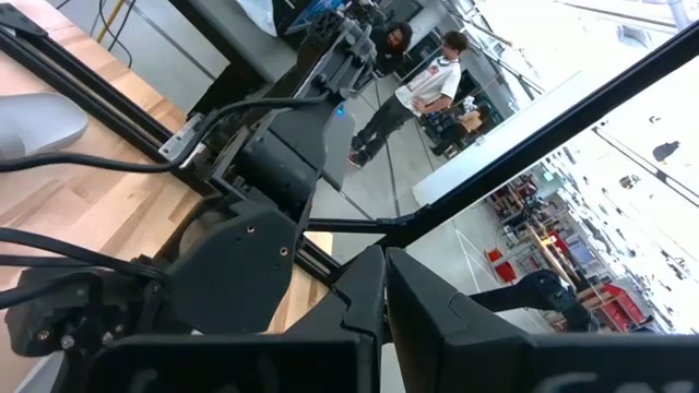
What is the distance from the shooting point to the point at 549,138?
58.0 centimetres

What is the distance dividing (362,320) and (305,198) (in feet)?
0.726

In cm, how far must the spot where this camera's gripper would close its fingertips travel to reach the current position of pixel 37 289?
20.3

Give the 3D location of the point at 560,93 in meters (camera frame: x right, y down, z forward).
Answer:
(2.083, -1.069, 3.510)

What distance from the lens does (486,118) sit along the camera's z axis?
474.1 centimetres

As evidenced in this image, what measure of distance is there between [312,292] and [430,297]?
2.265ft

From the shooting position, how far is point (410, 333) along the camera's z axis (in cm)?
7.6

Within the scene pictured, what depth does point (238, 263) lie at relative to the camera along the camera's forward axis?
0.661ft

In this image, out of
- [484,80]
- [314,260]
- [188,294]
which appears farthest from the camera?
[484,80]

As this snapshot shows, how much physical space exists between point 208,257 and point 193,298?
0.023 metres

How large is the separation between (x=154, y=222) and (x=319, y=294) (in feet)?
1.134

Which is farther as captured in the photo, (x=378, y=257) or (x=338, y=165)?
(x=338, y=165)

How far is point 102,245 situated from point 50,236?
0.185 ft

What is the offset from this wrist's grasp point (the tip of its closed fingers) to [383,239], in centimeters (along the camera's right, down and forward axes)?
(5.3, 6.0, 60.2)

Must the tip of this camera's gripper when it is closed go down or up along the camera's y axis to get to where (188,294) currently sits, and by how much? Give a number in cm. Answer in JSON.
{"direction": "down", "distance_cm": 3.1}

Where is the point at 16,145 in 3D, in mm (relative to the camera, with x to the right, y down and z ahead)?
(-391, -63, 408)

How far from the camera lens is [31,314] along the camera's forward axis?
0.189m

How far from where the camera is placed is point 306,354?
3.5cm

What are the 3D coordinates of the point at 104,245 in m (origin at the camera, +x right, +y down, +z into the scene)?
(-0.339, 0.061, 0.479)

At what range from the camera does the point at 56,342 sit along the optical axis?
0.194m

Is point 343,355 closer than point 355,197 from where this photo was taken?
Yes

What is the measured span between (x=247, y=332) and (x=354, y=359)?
0.620 feet

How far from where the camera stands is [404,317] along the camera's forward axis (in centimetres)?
8.0

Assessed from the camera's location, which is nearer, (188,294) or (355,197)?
(188,294)

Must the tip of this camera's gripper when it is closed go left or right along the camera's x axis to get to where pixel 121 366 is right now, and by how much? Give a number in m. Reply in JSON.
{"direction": "left", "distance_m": 0.033}

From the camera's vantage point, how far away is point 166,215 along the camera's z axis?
586 millimetres

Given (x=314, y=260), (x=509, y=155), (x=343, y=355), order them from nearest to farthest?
(x=343, y=355) → (x=509, y=155) → (x=314, y=260)
